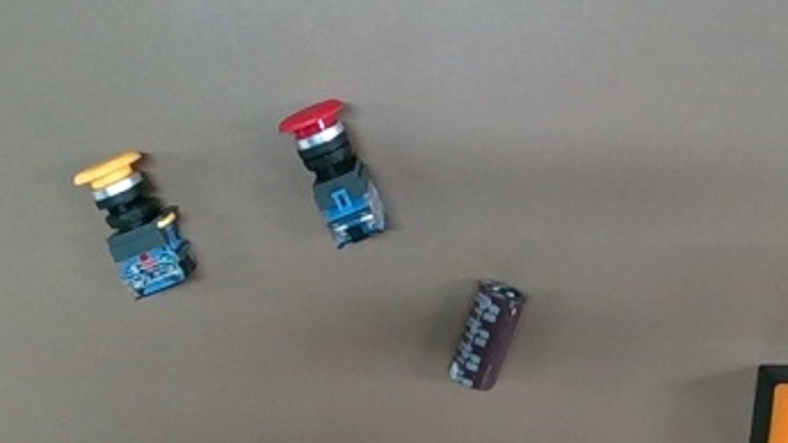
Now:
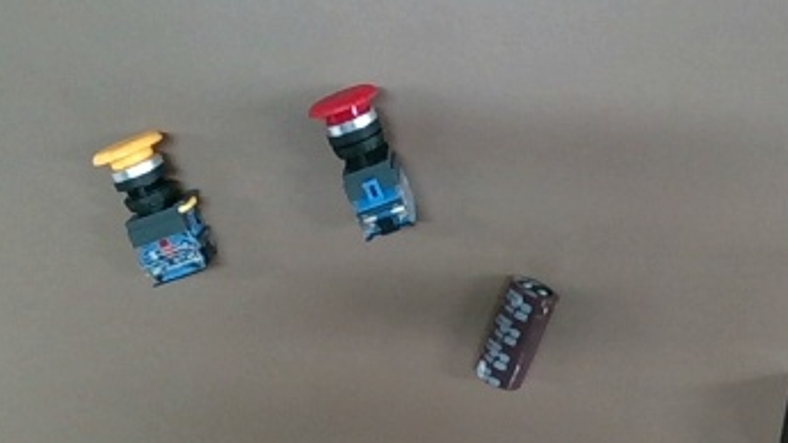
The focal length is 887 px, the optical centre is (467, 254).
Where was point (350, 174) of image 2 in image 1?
[320, 185]
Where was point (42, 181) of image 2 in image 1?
[27, 203]
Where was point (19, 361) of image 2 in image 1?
[9, 378]
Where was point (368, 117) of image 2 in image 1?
[335, 130]
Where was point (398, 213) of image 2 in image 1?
[367, 221]
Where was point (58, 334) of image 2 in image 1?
[46, 350]
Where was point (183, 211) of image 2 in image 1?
[162, 226]
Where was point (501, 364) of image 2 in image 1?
[473, 365]
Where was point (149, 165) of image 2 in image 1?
[128, 183]
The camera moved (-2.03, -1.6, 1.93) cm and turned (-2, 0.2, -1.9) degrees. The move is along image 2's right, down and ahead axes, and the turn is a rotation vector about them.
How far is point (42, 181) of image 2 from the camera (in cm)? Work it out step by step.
Match in image 1: (27, 203)
Lens distortion: small
Corrected for the turn = (27, 203) rotated by (2, -0.2, 1.9) degrees = (24, 157)
Disparity in y = 157 − 181 = -24 px
Pixels from centre = 157 − 254 = -97 px
Depth = (focal length × move down − pixels from centre × move ahead) / disparity = (887 × (-1.6) − (-97) × 1.93) / (-24) = (-1419.2 − (-187.21)) / (-24) = -1231.99 / (-24) = 51.3 cm
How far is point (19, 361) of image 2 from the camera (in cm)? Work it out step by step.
Match in image 1: (9, 378)
Lens distortion: small
Corrected for the turn = (9, 378) rotated by (2, -0.2, 1.9) degrees = (4, 332)
Disparity in y = 332 − 361 = -29 px
Pixels from centre = 332 − 254 = 78 px
Depth = (focal length × move down − pixels from centre × move ahead) / disparity = (887 × (-1.6) − 78 × 1.93) / (-29) = (-1419.2 − 150.54) / (-29) = -1569.74 / (-29) = 54.1 cm
